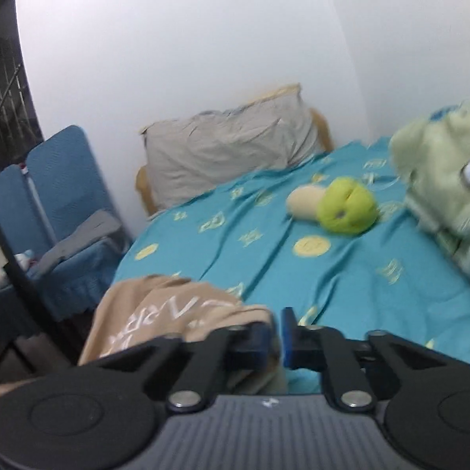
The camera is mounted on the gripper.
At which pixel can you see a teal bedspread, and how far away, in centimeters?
column 345, row 268, 44.9 centimetres
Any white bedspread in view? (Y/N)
N.
